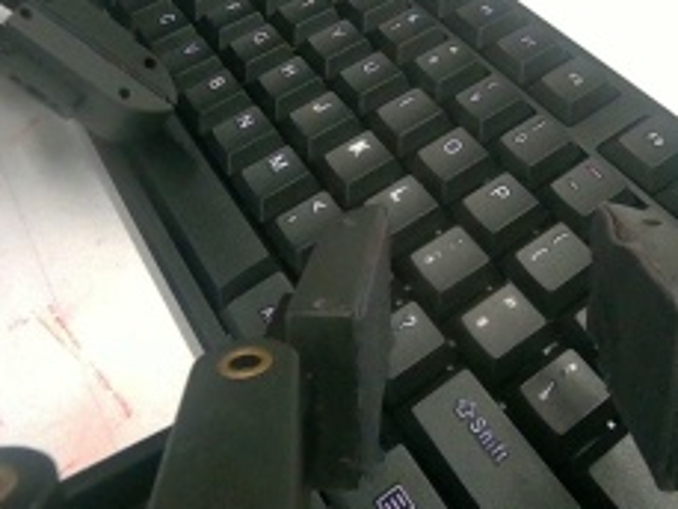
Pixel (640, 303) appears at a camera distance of 77mm.
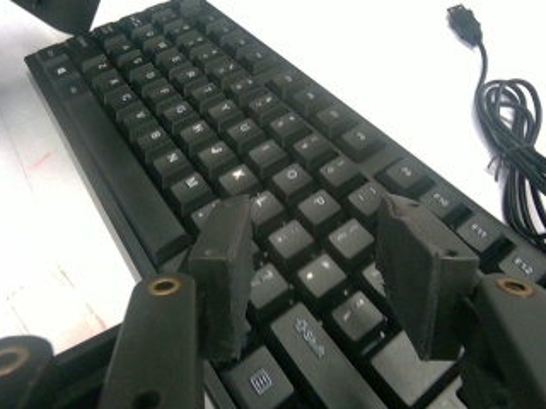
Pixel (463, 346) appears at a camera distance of 72mm.
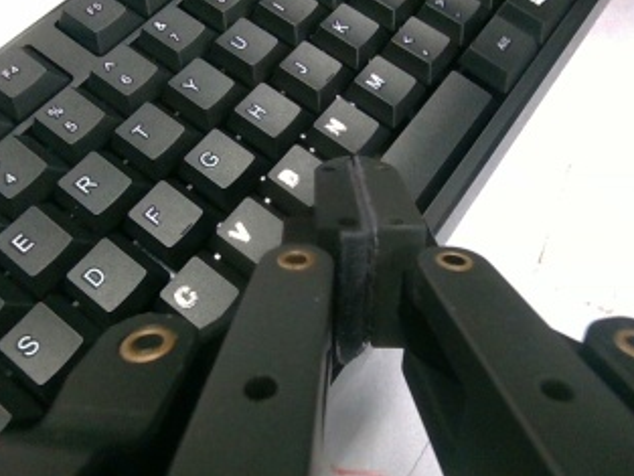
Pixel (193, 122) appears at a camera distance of 118mm.
